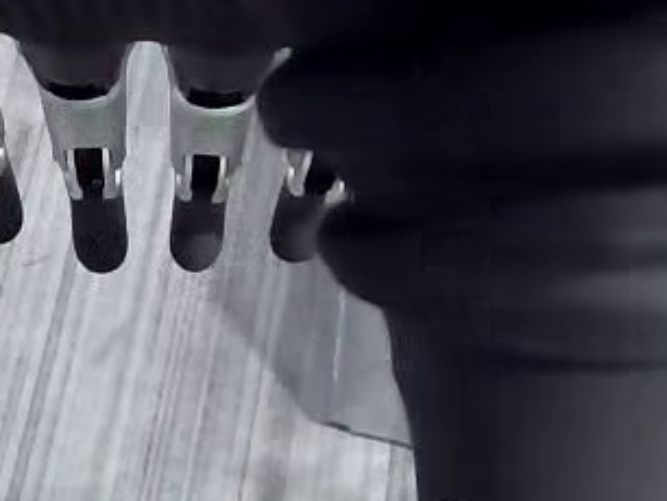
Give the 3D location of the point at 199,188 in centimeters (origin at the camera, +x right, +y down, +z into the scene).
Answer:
(-3.0, -1.4, 14.8)

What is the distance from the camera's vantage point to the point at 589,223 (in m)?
0.067

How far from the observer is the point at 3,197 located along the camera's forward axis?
15.1 centimetres

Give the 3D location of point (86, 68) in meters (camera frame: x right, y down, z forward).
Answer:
(-0.039, -0.029, 0.105)

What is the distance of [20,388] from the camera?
20.61 inches

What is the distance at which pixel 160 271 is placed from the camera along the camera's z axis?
2.007 feet

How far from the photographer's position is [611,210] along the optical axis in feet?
0.218

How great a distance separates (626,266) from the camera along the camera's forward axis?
6.8 centimetres

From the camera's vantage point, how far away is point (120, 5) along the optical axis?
7.4 cm

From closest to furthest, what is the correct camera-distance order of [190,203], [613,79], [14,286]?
[613,79], [190,203], [14,286]

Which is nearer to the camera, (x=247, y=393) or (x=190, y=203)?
(x=190, y=203)

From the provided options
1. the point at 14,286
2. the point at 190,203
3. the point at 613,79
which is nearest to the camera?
the point at 613,79

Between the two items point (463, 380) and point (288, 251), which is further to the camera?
point (288, 251)

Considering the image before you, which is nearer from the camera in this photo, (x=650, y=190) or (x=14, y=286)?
(x=650, y=190)

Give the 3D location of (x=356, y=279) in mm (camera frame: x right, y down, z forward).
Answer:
(2, 4, 80)

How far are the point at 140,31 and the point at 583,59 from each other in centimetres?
4.7

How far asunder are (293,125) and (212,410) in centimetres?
54.4

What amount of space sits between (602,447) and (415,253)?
0.026 meters

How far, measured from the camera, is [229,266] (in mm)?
642

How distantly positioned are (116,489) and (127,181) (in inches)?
11.50

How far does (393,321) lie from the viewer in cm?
7.1

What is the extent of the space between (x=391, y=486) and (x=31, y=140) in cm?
47.6
